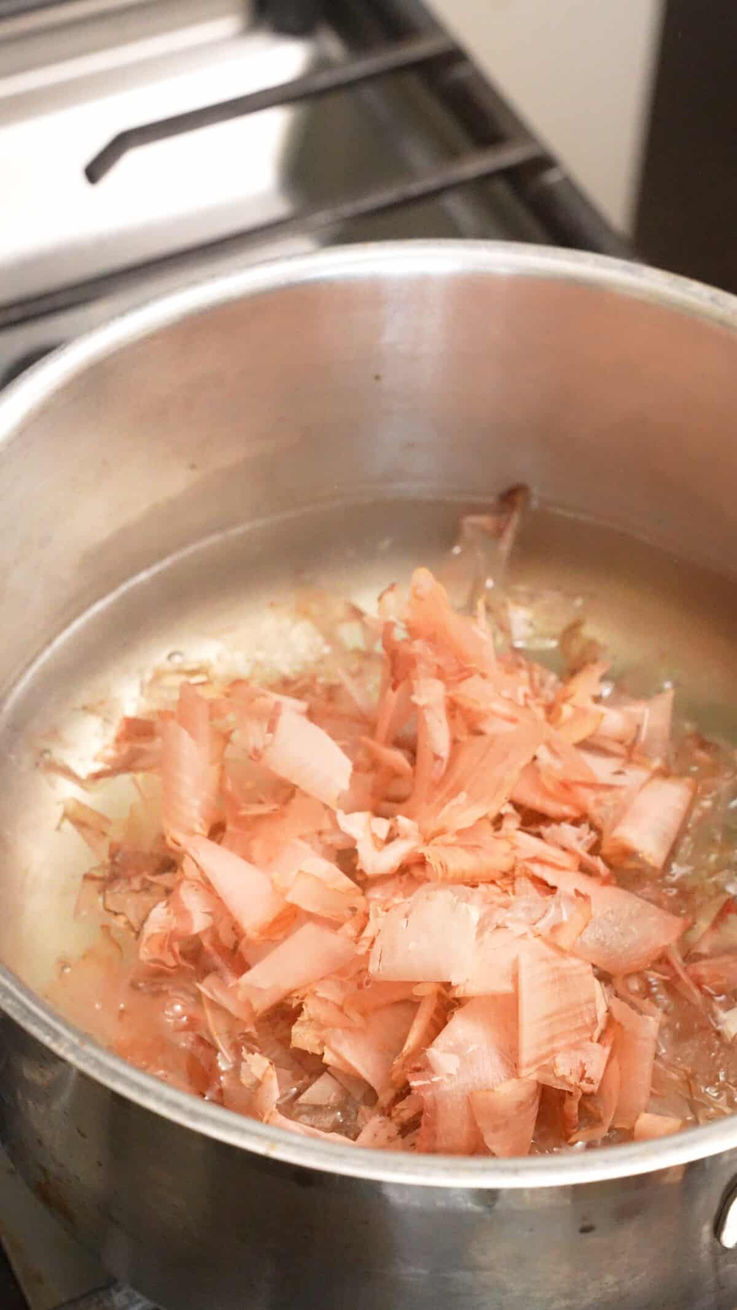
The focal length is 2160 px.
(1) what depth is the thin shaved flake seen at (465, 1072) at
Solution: about 471mm
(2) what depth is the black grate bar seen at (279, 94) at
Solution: about 574mm
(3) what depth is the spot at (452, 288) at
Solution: about 570mm
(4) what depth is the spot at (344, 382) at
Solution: about 591mm
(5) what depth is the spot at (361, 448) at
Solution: about 611mm
